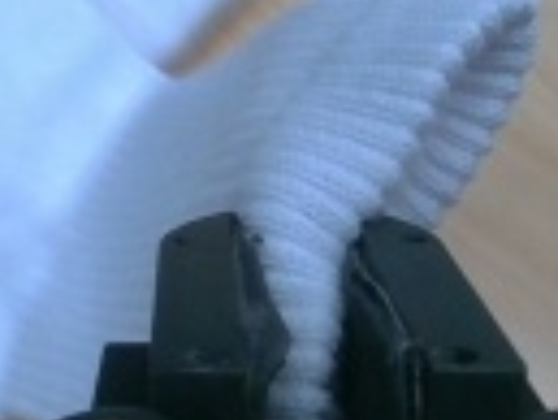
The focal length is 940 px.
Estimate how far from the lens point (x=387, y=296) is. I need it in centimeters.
8.8 cm.

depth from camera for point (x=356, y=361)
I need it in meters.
0.090 m.

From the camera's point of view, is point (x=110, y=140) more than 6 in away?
Yep.

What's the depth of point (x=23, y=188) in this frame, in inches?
8.8 in.

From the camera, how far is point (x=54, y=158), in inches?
8.9 in.

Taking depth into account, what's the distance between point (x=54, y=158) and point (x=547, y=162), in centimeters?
11.7 cm.

